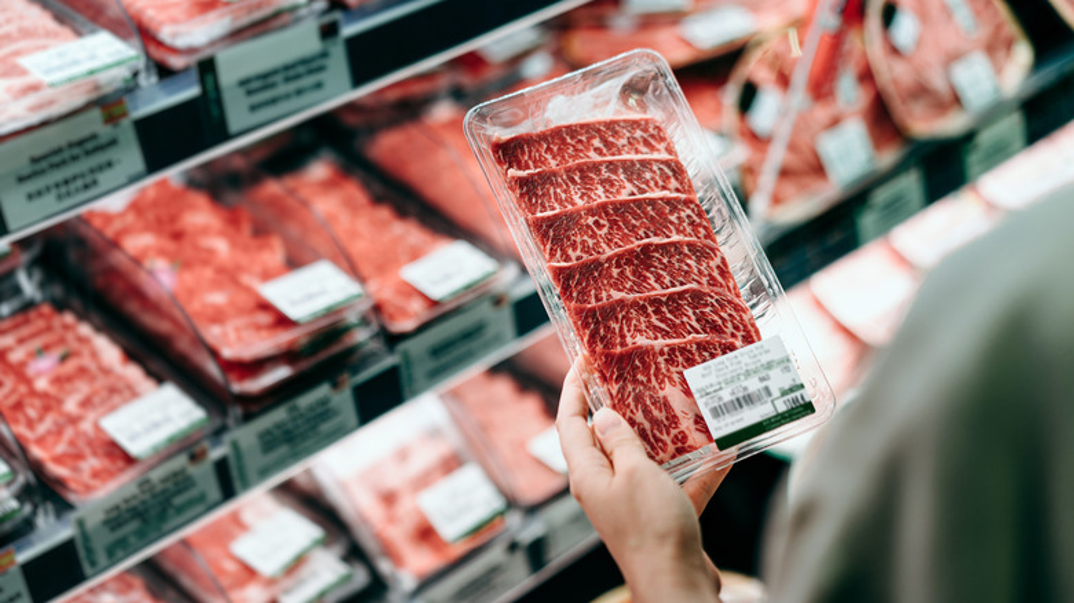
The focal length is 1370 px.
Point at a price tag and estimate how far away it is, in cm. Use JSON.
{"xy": [146, 510], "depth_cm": 92.5}
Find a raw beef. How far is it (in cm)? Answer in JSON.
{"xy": [635, 274], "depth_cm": 82.0}
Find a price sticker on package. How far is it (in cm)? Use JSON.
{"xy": [749, 393], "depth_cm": 77.4}
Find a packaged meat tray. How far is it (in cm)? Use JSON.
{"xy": [649, 262], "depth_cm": 82.4}
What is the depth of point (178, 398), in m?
0.977
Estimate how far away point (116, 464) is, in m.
0.933
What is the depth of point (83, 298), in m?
1.075
